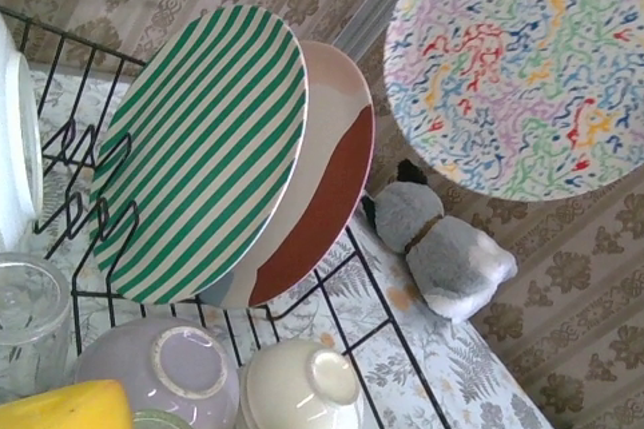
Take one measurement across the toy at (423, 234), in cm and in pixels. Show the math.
Real size ≈ 22.8 cm
Opposite edges: (380, 191), (489, 299)
Size in the image = √((489 − 380)² + (299 − 191)²) = 153 px
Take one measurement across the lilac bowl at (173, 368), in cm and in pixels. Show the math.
Real size ≈ 9.9 cm
Opposite edges: (103, 334), (236, 411)
Size in the image = √((236 − 103)² + (411 − 334)²) = 154 px
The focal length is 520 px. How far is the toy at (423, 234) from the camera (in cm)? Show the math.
Distance = focal length × real size / size in the image = 520 × 22.8 / 153 = 77.5 cm
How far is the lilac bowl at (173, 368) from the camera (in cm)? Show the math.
Distance = focal length × real size / size in the image = 520 × 9.9 / 154 = 33.4 cm
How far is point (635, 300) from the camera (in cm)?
75.1
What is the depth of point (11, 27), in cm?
54.6
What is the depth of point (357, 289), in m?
0.68
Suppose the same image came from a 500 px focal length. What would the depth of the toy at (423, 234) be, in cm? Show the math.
Distance = focal length × real size / size in the image = 500 × 22.8 / 153 = 74.5 cm
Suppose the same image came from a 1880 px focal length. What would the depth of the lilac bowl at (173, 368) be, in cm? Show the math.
Distance = focal length × real size / size in the image = 1880 × 9.9 / 154 = 120.9 cm
